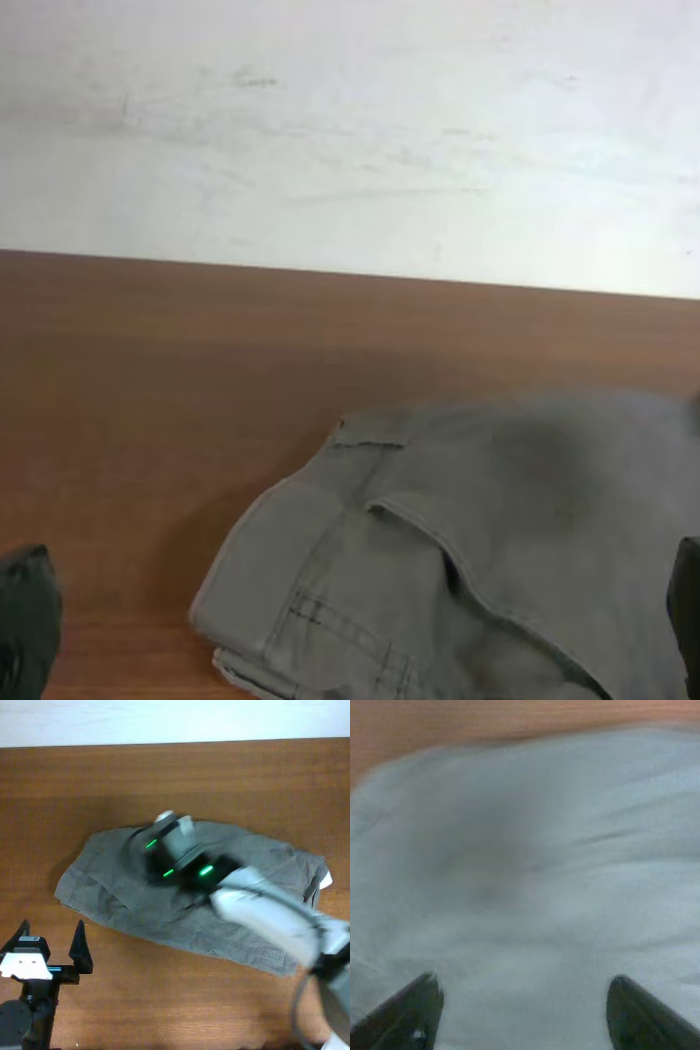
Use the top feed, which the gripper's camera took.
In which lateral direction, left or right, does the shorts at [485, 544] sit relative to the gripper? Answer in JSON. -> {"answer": "right"}
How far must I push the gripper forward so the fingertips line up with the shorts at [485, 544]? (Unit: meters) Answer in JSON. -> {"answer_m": 0.184}
